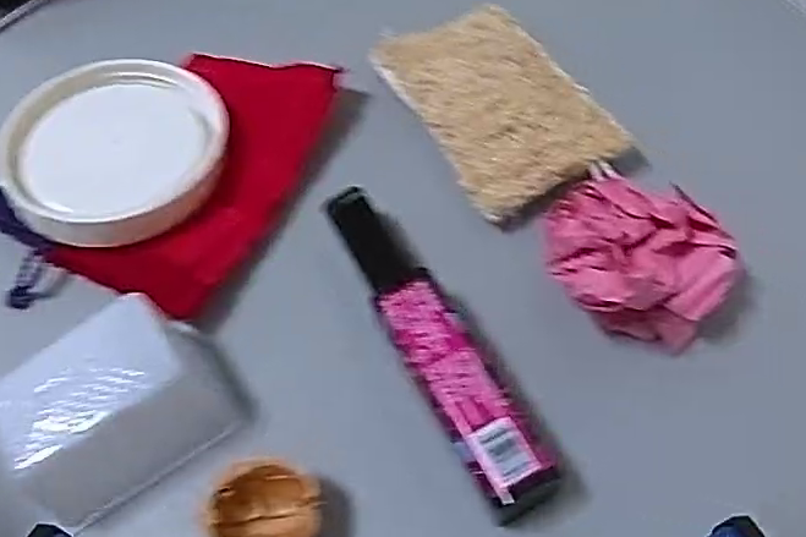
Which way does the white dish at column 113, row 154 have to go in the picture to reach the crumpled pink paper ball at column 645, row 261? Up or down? down
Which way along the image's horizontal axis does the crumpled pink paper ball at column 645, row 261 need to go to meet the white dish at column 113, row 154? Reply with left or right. left
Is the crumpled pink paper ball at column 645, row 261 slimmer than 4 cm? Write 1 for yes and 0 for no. 0
